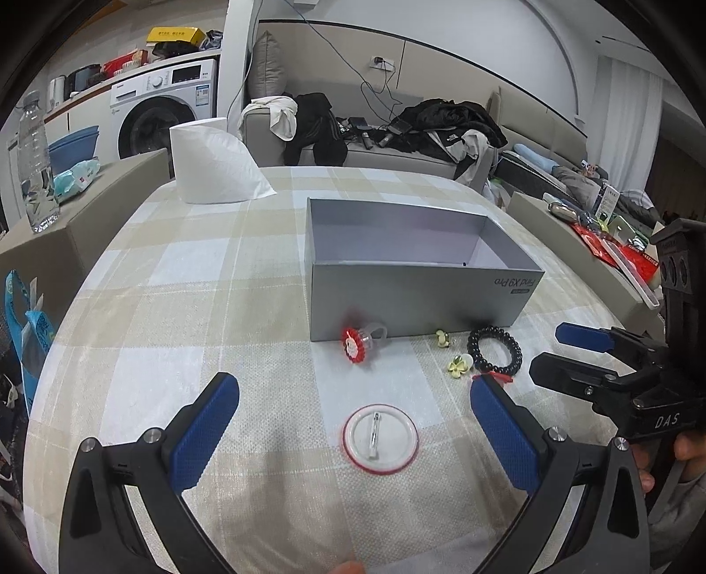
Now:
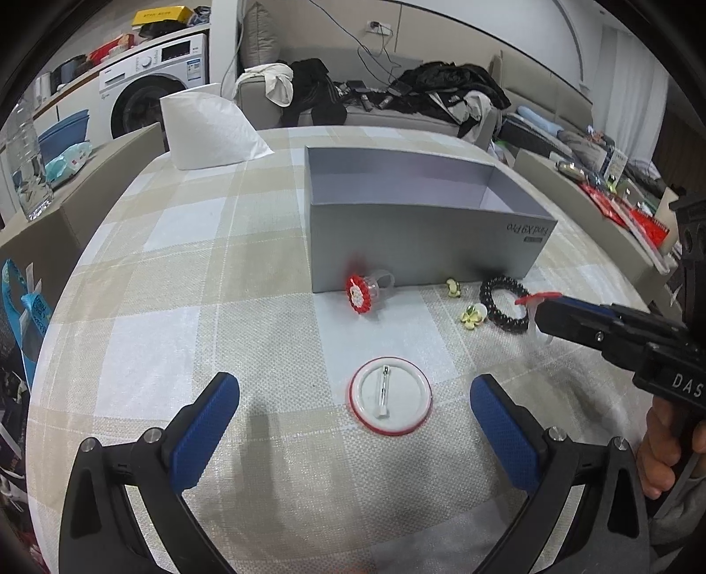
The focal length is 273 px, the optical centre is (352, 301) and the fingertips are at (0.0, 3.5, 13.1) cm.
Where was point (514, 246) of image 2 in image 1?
[502, 298]
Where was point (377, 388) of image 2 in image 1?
[367, 432]
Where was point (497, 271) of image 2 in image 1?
[485, 321]
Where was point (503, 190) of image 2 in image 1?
[494, 240]
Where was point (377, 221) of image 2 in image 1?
[372, 280]
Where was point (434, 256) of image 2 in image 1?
[425, 309]
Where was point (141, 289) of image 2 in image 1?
[146, 324]
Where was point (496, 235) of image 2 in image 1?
[484, 289]
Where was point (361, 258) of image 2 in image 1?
[356, 311]
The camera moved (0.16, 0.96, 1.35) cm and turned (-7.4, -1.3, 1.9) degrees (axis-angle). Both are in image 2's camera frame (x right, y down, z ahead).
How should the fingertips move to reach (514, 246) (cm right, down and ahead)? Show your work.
Same point in image 1: (502, 298)
Lens distortion: too large to triangulate
Depth ≈ 17.0 cm
Right of the camera ≈ 11.8 cm
Down from the camera ≈ -4.0 cm
Offset = (right, down, depth) - fingertips = (11.8, -4.0, 17.0) - (0.0, 3.5, 13.1) = (11.8, -7.5, 3.9) cm
If I closed now, would that point be between the fingertips? no
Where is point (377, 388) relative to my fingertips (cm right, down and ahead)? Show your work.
Same point in image 1: (367, 432)
Lens distortion: small
Corrected for the turn = (367, 432) rotated by (7.4, 1.3, -1.9) degrees = (376, 390)
Disparity in y = 390 - 388 = 2 px, too small to triangulate
Depth ≈ 13.2 cm
Right of the camera ≈ 1.2 cm
Down from the camera ≈ 4.4 cm
Offset = (right, down, depth) - fingertips = (1.2, 4.4, 13.2) - (0.0, 3.5, 13.1) = (1.2, 0.9, 0.1) cm
If I closed now, would that point be between the fingertips? yes
